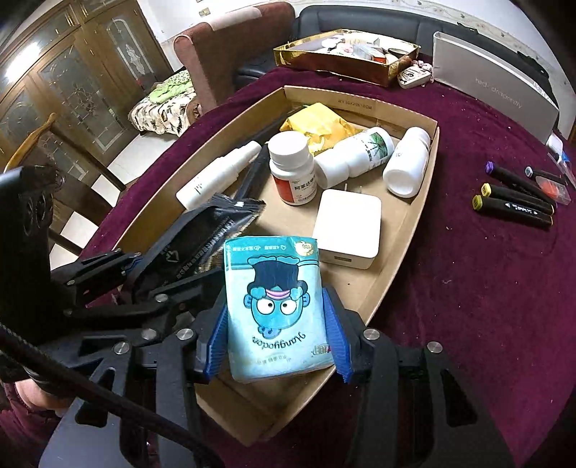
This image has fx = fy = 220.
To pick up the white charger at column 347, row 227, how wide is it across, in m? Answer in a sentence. Width-wise, the white charger at column 347, row 227 comes in at 0.05 m.
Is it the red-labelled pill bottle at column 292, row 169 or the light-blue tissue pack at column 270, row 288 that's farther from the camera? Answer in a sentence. When the red-labelled pill bottle at column 292, row 169 and the light-blue tissue pack at column 270, row 288 are compared by camera distance, the farther is the red-labelled pill bottle.
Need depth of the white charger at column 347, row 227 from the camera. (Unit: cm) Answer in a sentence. Measured from the camera, the white charger at column 347, row 227 is 14 cm away.
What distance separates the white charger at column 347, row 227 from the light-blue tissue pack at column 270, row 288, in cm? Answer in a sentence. From the white charger at column 347, row 227 to the light-blue tissue pack at column 270, row 288 it is 7 cm.
